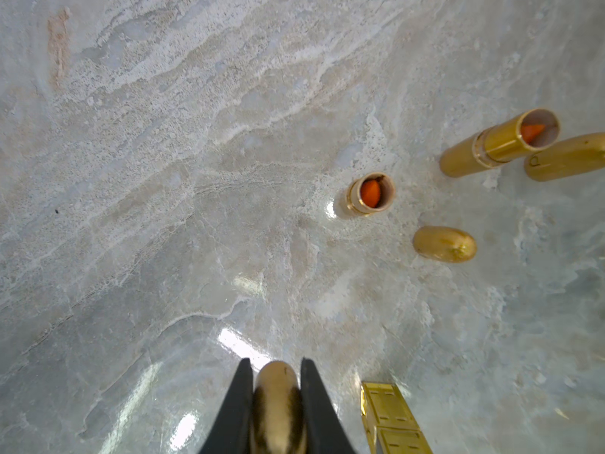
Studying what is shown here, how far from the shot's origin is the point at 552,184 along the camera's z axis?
6.68 inches

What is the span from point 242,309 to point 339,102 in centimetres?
14.7

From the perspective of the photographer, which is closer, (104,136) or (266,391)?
(266,391)

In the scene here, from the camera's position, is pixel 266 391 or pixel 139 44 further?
pixel 139 44

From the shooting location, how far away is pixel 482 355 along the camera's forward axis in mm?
172

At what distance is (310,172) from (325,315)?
0.09m

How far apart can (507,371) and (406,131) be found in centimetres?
15.5

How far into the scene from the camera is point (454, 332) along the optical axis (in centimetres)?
17.2

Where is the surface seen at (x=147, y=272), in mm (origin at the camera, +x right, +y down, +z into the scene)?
(-114, 31, 176)

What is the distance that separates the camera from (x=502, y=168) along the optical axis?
17.0 cm

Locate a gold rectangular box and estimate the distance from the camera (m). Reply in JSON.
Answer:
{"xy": [390, 413], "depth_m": 0.147}

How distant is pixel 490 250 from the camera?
17.1cm

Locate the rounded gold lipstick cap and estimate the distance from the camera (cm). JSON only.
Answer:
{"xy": [275, 389], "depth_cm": 7.4}

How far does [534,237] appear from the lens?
170mm

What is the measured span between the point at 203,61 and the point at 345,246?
0.510ft

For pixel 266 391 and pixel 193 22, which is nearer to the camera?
pixel 266 391

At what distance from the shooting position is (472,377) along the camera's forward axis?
17.2 cm

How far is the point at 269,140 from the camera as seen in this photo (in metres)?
0.17

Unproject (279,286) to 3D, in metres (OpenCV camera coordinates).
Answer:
(-0.017, 0.038, 0.174)
